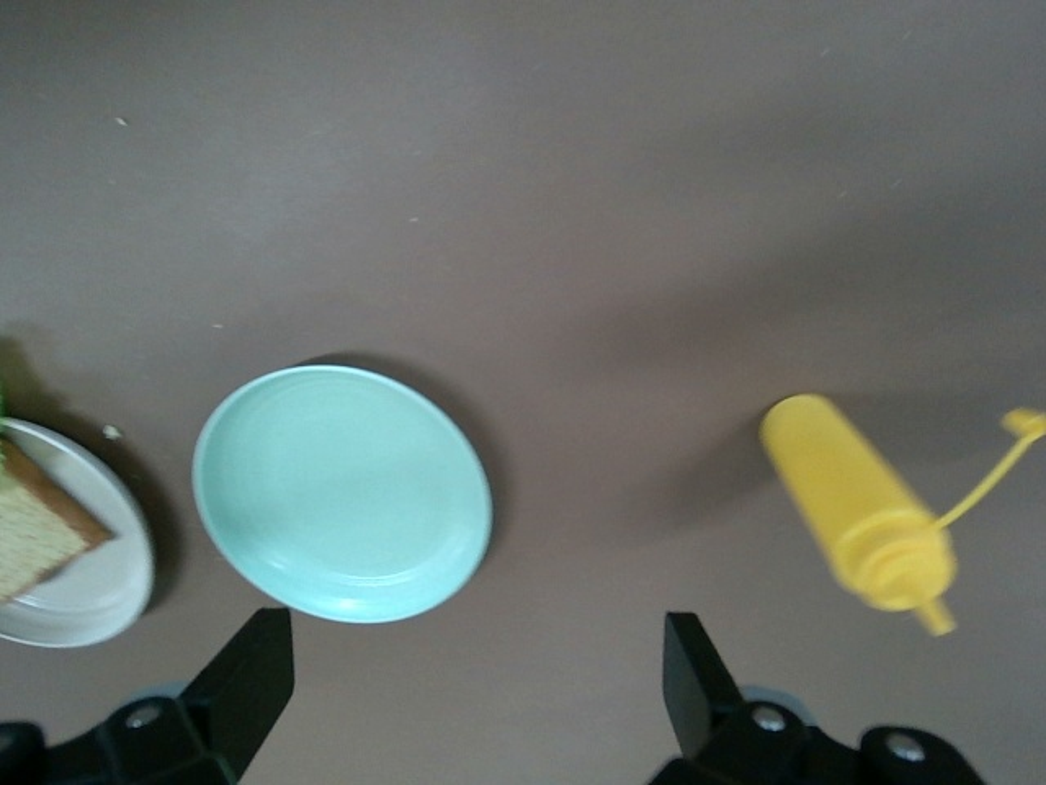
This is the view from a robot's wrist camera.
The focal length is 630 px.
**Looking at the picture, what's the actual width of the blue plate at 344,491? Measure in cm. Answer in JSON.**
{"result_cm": 19.9}

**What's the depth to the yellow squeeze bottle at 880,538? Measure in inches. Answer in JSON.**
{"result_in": 10.6}

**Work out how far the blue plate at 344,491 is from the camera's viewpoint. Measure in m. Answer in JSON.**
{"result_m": 0.439}

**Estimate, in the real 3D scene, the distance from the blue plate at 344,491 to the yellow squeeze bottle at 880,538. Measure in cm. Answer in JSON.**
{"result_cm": 32.6}

